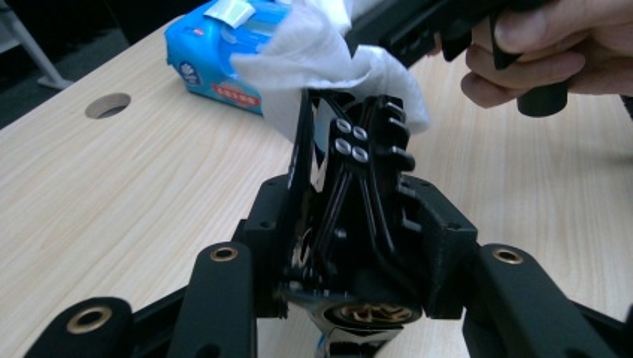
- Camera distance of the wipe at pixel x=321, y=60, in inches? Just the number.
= 3.3
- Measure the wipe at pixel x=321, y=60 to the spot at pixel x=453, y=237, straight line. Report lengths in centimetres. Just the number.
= 5.4
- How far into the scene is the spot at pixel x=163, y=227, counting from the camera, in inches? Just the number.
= 9.8
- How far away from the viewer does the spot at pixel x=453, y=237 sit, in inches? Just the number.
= 2.8
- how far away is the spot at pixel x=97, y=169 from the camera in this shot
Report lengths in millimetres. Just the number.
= 298
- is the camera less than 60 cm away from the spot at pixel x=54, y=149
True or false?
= true
